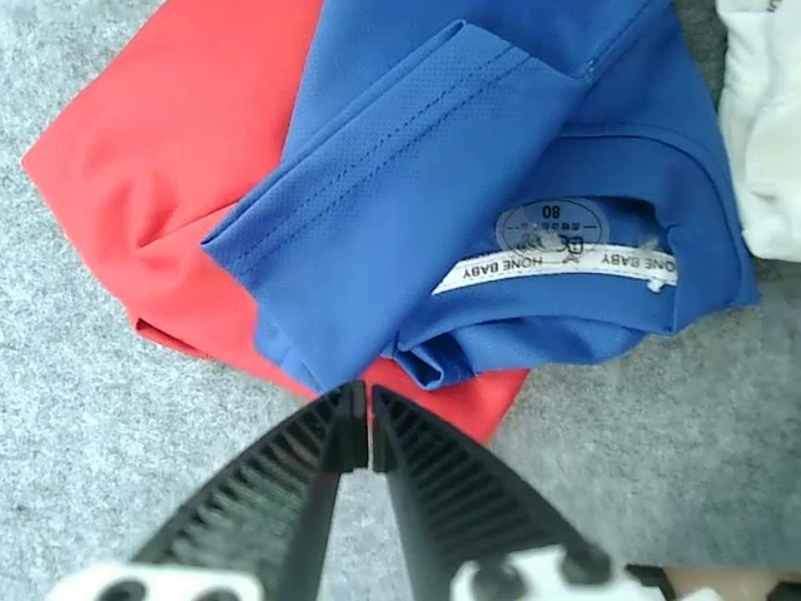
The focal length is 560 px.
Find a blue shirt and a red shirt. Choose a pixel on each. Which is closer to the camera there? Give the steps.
Blue shirt: at (501, 124), depth ~ 16.7 cm
Red shirt: at (150, 189), depth ~ 20.1 cm
Compare the depths: 16.7 < 20.1
Closer: blue shirt
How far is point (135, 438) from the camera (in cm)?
25.8
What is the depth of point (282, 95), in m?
0.185
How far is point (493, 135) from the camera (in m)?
0.168
